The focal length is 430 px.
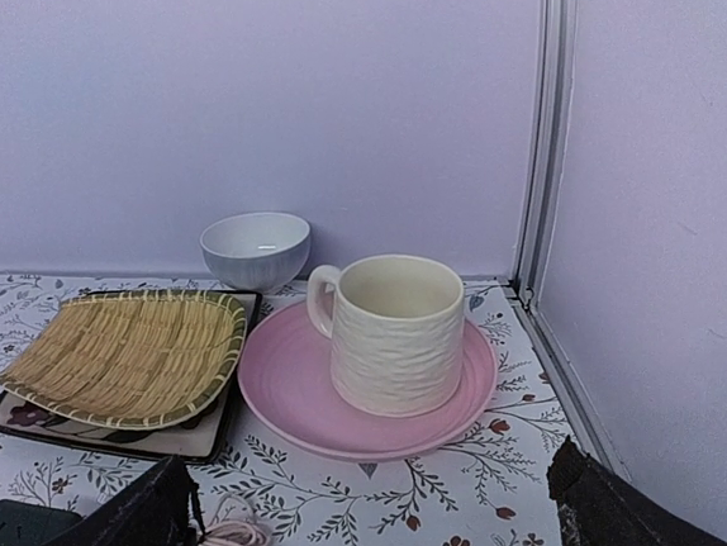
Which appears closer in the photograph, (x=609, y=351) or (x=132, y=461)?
(x=132, y=461)

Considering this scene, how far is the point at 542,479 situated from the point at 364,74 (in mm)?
407

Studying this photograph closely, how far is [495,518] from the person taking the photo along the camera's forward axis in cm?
22.4

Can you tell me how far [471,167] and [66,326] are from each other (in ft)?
1.486

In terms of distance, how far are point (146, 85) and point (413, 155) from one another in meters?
0.320

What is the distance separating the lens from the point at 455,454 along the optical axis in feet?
0.888

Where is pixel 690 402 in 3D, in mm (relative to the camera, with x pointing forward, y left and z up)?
(228, -223, -90)

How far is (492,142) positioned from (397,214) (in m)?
0.138

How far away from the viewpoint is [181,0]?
380 millimetres

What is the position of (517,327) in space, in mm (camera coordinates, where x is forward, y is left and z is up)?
(398, -149, -53)

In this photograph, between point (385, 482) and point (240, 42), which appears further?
point (240, 42)

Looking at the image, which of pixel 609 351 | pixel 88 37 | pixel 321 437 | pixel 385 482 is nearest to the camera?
pixel 385 482

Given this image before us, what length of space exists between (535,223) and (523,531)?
1.152 feet

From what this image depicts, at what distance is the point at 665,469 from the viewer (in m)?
0.242

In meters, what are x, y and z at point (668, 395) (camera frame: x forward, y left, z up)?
(0.254, -0.223, -0.092)

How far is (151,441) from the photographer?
0.833 feet

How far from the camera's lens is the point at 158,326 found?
1.171 feet

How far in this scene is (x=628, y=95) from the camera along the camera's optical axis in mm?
297

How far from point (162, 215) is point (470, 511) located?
0.462 m

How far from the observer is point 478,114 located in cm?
44.2

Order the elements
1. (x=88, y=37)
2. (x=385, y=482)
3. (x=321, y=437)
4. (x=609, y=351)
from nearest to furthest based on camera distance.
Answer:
(x=385, y=482)
(x=321, y=437)
(x=609, y=351)
(x=88, y=37)

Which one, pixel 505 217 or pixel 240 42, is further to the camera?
pixel 505 217

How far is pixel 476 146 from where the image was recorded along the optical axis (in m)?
0.459
